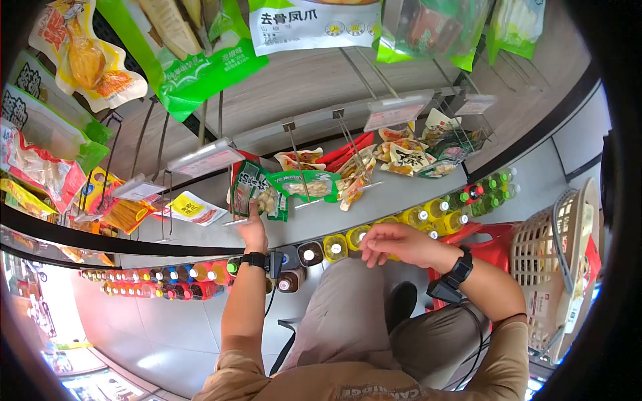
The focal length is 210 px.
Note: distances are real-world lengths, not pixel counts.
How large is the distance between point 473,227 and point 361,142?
60.1 cm

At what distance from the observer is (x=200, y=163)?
16.3 centimetres

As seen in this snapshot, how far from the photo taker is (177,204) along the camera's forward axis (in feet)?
1.71

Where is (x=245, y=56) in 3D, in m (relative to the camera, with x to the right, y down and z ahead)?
(-0.072, -0.154, 0.210)

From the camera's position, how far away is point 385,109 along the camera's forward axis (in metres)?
0.15

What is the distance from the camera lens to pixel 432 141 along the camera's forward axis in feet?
1.82

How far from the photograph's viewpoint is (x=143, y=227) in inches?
25.01

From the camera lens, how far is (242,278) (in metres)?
0.42

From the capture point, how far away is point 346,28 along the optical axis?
0.595 ft

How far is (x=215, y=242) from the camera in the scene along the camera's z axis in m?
0.74

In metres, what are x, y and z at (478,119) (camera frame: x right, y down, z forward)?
(0.601, -0.216, 0.489)

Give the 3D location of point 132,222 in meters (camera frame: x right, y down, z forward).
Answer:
(-0.492, 0.117, 0.428)

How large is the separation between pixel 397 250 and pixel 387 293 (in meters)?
0.52

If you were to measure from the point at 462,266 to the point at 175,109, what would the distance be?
0.47 metres

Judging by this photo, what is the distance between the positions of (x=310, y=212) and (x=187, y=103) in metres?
0.58

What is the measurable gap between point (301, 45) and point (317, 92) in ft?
0.89

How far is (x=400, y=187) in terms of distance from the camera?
2.170ft
